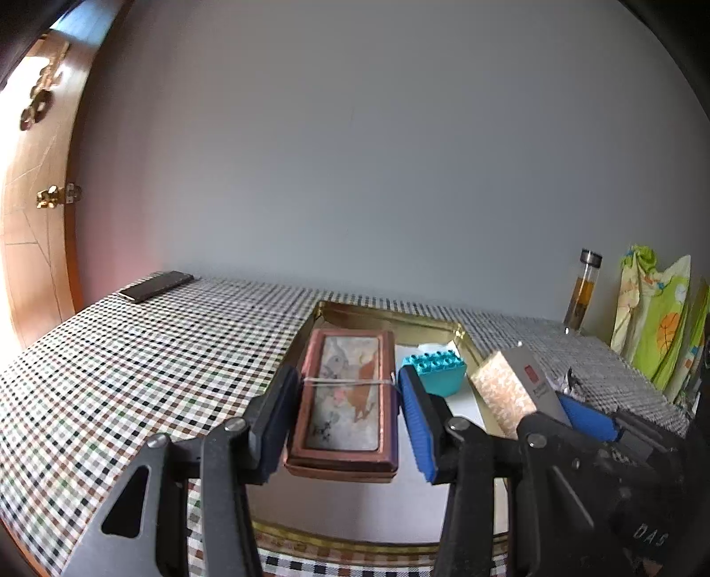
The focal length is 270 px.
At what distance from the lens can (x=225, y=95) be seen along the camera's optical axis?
0.411 meters

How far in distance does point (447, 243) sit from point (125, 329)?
584 mm

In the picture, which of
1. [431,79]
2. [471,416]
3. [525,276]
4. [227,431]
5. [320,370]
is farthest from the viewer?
[525,276]

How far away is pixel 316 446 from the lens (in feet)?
0.288

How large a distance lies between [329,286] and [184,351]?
0.336 m

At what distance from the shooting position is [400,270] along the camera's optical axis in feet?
1.774

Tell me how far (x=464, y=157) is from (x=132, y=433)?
649mm

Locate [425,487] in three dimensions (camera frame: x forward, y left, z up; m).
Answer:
(0.157, -0.056, -0.133)

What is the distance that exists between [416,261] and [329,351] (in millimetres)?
448

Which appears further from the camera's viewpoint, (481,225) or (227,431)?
(481,225)

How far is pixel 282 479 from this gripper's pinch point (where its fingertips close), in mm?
97

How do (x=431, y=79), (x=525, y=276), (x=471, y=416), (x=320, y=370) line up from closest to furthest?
(x=320, y=370) < (x=471, y=416) < (x=431, y=79) < (x=525, y=276)

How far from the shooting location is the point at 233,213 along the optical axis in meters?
0.505

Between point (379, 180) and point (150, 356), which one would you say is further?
point (379, 180)

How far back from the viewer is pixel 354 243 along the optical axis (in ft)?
1.720

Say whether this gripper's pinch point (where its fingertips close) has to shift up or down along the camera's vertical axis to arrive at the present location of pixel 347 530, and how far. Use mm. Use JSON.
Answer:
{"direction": "down", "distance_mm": 103}

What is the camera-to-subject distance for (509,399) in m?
0.114

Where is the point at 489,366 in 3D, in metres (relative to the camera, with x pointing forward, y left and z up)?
(0.126, -0.074, -0.033)

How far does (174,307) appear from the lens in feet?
1.207

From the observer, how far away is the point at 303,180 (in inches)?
19.02

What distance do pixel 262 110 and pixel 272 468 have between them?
587 millimetres

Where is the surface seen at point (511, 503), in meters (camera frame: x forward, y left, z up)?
(0.052, -0.048, -0.059)

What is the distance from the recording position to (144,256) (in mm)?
535

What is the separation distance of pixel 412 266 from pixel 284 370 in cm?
46.9

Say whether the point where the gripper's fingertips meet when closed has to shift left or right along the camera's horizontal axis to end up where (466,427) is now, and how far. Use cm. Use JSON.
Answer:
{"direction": "right", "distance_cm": 3.8}

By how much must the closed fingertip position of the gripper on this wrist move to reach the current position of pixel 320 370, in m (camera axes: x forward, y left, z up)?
(-0.016, 0.012, 0.006)

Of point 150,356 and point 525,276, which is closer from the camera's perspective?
point 150,356
